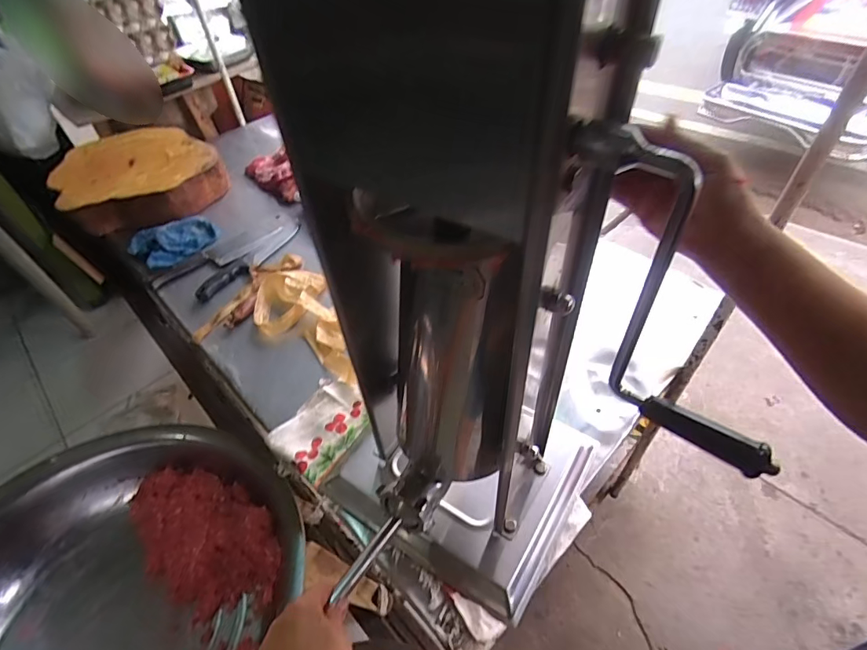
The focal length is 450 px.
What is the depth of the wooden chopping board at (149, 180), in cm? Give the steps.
Opposite edges: (54, 204), (222, 159)
True size ≈ 46.5 cm
Size in pixels = √((222 − 54)² + (204 − 159)²) = 174 px
Depth = focal length × true size / size in pixels = 450 × 46.5 / 174 = 120.3 cm
